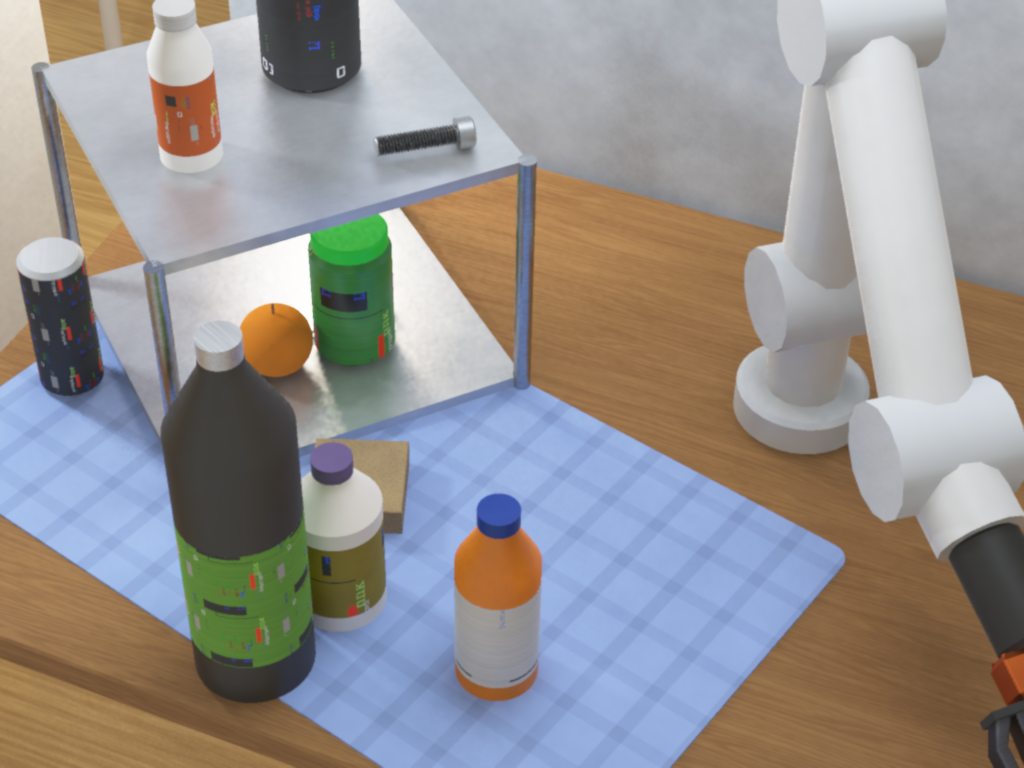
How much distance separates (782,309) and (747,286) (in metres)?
0.069

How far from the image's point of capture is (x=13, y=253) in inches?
82.20

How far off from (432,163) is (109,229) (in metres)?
1.412

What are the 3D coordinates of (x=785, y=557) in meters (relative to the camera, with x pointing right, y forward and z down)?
(0.211, 1.494, 0.134)

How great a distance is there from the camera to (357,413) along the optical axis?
1.589 meters

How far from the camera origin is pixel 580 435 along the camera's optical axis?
5.212ft

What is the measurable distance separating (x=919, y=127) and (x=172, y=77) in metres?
0.531

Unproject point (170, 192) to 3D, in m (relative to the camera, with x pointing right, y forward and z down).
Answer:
(-0.254, 1.438, -0.142)

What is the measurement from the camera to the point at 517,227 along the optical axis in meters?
1.514

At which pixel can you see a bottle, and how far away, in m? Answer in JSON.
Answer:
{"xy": [239, 523], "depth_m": 1.257}

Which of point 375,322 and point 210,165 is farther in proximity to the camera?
point 375,322

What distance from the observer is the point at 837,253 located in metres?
1.462

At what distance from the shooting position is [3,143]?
2.011 metres

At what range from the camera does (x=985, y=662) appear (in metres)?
1.424

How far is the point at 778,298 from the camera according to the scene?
1.488 m

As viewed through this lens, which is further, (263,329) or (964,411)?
(263,329)

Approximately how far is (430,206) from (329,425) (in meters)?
0.318

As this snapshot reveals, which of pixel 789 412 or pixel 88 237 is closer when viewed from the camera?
pixel 789 412
